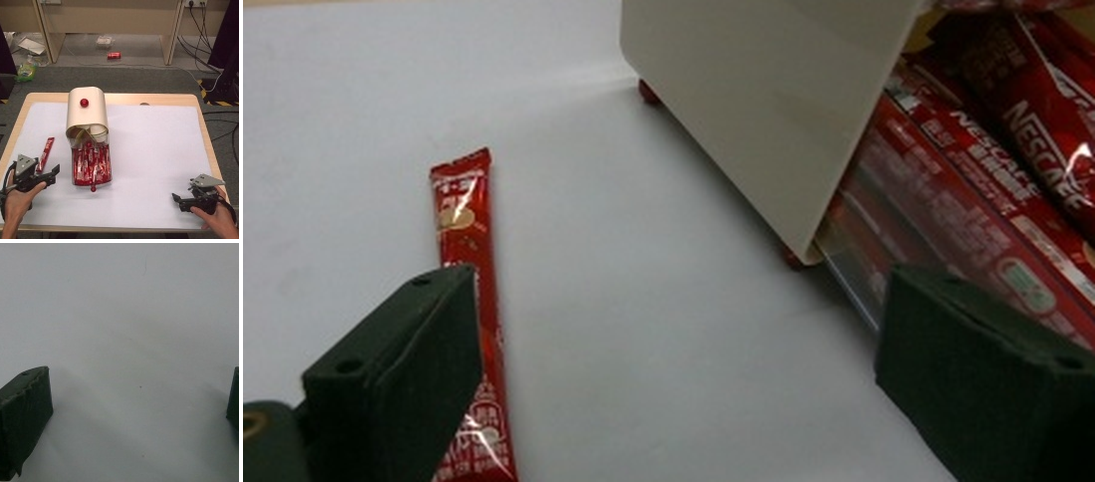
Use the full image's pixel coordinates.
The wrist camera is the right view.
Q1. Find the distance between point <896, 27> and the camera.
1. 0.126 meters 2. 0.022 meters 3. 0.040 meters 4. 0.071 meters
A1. 1.

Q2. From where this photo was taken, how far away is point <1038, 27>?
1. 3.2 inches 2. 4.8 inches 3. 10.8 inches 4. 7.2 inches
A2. 4.

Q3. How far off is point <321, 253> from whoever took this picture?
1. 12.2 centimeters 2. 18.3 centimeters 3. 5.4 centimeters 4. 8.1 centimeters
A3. 2.

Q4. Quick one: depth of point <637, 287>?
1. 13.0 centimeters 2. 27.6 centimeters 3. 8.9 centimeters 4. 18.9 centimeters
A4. 4.

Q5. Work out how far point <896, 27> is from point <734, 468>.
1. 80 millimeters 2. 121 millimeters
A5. 2.

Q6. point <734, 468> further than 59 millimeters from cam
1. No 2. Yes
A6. 2.

